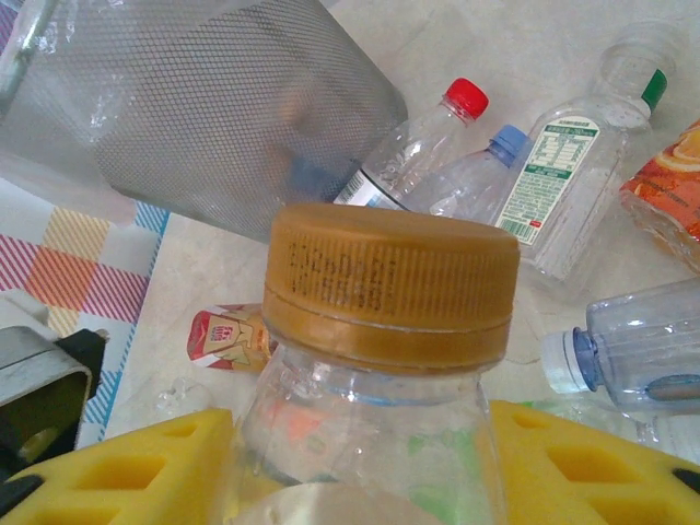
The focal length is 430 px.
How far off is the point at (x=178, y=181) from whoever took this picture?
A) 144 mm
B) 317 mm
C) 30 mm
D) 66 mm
B
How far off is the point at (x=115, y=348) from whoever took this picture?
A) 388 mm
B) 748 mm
B
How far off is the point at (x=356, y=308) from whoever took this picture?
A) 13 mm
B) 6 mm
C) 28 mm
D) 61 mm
D
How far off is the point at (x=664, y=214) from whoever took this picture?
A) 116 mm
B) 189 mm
B
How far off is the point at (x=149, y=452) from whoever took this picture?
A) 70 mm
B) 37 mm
A
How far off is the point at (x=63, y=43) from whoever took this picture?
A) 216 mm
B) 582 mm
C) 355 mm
A
